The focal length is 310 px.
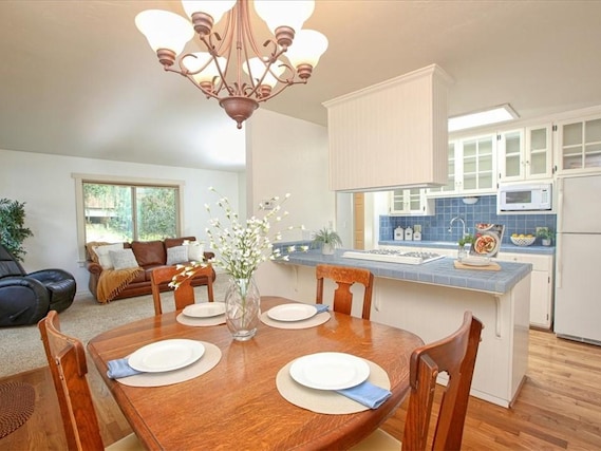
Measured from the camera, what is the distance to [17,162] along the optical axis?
4885 millimetres

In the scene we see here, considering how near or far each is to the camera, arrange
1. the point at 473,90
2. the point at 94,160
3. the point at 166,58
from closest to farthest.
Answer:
1. the point at 166,58
2. the point at 473,90
3. the point at 94,160

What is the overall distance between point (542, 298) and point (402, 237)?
6.01ft

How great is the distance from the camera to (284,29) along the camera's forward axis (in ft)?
3.97

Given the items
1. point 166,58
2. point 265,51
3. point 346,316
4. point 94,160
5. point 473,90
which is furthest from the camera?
point 94,160

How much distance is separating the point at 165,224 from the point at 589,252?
21.6 ft

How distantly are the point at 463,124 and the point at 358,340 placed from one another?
3.14 metres

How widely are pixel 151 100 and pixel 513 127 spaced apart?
13.4ft

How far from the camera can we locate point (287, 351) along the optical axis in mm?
1221

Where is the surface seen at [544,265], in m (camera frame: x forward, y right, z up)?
(3.21, 2.53, -0.42)

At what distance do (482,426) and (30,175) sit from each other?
651cm

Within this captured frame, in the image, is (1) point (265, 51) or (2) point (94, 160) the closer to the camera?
(1) point (265, 51)

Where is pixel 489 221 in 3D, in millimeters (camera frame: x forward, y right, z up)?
(3956, 2412, 56)

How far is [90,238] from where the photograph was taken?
559cm

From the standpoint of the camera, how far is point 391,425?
6.06ft

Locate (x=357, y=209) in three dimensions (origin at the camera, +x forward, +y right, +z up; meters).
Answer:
(5.52, 1.01, 0.28)

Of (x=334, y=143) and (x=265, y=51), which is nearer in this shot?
(x=265, y=51)

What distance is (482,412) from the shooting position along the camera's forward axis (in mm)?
1937

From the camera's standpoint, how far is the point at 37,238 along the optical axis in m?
5.03

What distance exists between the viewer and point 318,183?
350 centimetres

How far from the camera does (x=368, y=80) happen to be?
240cm

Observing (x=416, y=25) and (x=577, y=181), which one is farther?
(x=577, y=181)

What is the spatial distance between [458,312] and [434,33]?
175 cm
